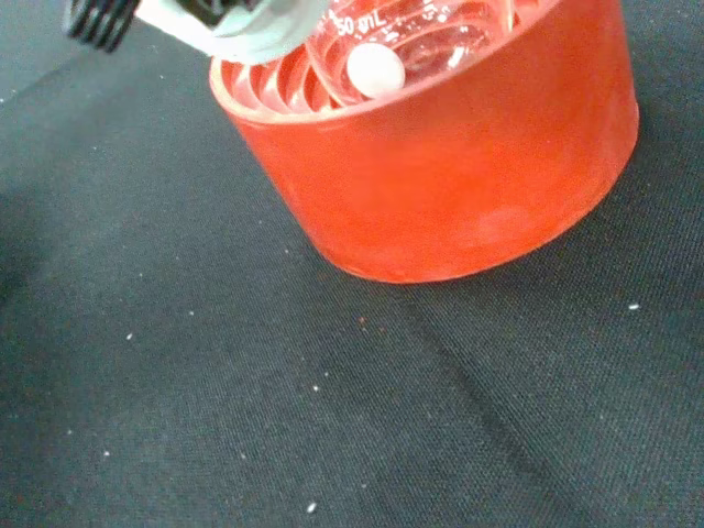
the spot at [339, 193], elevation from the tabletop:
0.030m.
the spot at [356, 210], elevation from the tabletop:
0.025m.
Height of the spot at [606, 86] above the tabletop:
0.025m.
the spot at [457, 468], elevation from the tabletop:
0.000m.
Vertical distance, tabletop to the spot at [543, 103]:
0.035m.
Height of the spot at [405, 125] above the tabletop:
0.044m.
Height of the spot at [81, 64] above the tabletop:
0.000m.
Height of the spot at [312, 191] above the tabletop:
0.030m.
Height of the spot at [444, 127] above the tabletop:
0.041m.
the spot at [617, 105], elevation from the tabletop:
0.017m.
